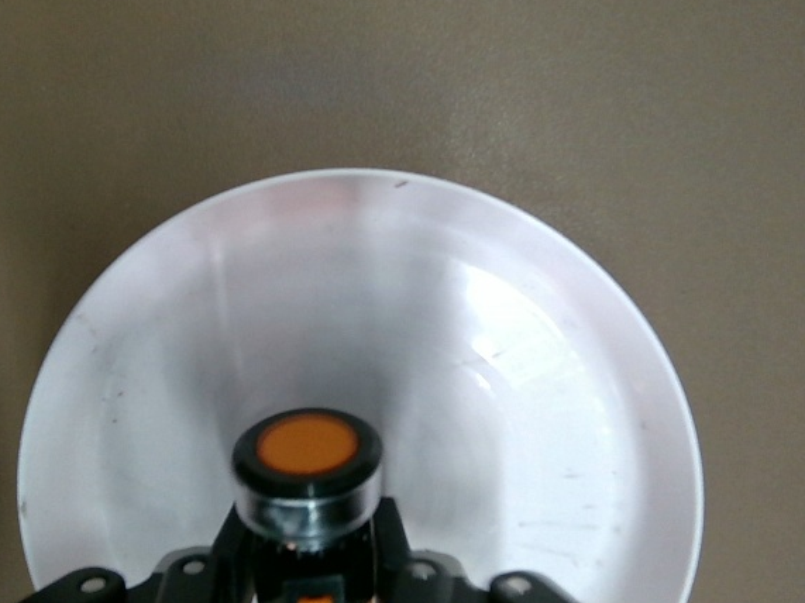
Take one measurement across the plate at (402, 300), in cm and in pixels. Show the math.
Real size ≈ 17.3 cm
Edges: (45, 358), (695, 435)
Apparent size = sqrt((695 - 45)^2 + (435 - 358)^2) = 655 px
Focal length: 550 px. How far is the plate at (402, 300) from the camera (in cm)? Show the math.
Depth = focal length * real size / apparent size = 550 * 17.3 / 655 = 14.5 cm
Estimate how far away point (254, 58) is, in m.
0.151
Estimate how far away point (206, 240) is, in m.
0.145
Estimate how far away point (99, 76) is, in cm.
15.3
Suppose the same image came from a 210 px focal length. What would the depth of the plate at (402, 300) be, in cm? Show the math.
Depth = focal length * real size / apparent size = 210 * 17.3 / 655 = 5.5 cm
